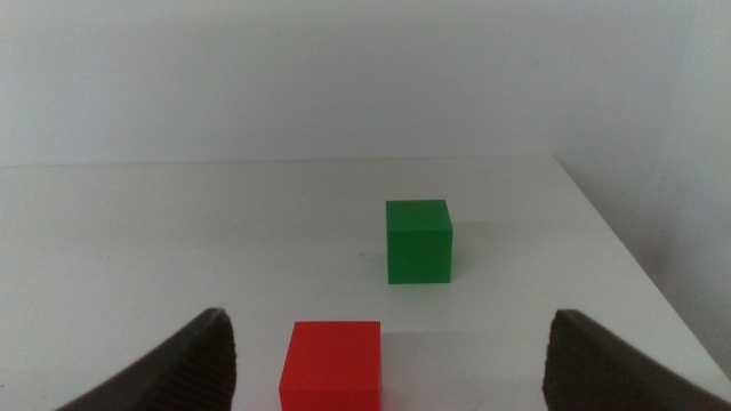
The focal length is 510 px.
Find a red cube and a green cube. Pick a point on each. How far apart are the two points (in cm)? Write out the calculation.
Red cube: at (332, 364), depth ≈ 26.8 cm
Green cube: at (419, 241), depth ≈ 39.6 cm
Difference across the image ≈ 8.2 cm
Depth difference = 39.6 - 26.8 = 12.8 cm
Distance = √(difference across the image² + depth difference²) = √(8.2² + 12.8²) = 15.2 cm
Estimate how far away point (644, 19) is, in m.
0.584
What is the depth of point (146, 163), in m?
0.671
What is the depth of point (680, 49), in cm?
59.8
